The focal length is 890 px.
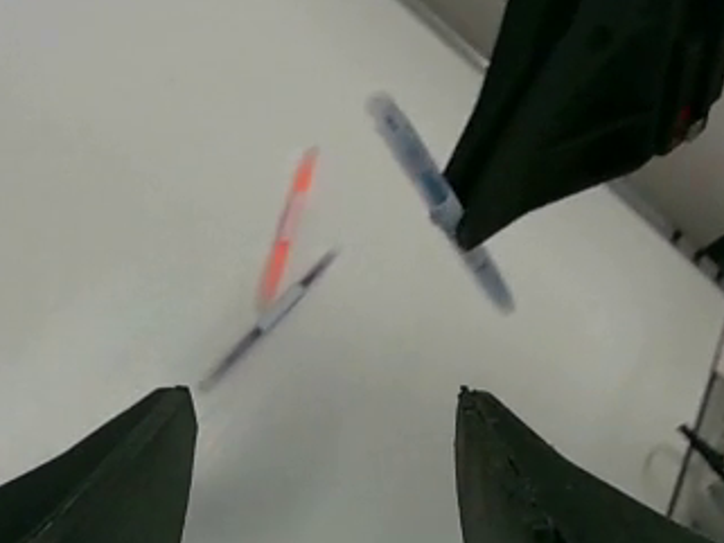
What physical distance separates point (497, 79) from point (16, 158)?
1.150 feet

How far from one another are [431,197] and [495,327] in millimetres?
380

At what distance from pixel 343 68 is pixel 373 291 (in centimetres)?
21.8

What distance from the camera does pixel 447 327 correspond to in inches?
25.11

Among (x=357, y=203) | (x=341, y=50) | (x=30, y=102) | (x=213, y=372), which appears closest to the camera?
(x=213, y=372)

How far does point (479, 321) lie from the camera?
65.7 centimetres

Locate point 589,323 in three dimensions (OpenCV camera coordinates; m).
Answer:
(0.185, 0.042, 0.717)

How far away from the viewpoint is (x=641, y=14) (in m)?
0.273

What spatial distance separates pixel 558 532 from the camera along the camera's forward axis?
8.4cm

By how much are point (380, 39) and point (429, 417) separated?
363 millimetres

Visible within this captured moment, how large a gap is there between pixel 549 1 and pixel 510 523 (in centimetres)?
22.5

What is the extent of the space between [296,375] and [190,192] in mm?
144

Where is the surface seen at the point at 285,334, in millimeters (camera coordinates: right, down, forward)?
(-49, 41, 568)

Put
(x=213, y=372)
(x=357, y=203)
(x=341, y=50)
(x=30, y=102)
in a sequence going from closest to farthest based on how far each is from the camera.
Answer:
(x=213, y=372) < (x=30, y=102) < (x=357, y=203) < (x=341, y=50)

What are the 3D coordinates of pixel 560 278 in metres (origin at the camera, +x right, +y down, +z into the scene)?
(0.163, 0.006, 0.729)

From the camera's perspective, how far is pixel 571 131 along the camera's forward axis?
308mm

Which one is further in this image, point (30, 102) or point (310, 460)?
point (30, 102)

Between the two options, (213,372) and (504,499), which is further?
(213,372)

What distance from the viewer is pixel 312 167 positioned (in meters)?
0.659

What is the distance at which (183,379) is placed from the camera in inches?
20.30

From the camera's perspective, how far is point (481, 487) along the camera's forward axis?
12.3 cm

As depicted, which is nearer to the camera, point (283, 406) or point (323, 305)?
point (283, 406)

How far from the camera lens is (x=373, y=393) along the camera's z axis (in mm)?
576
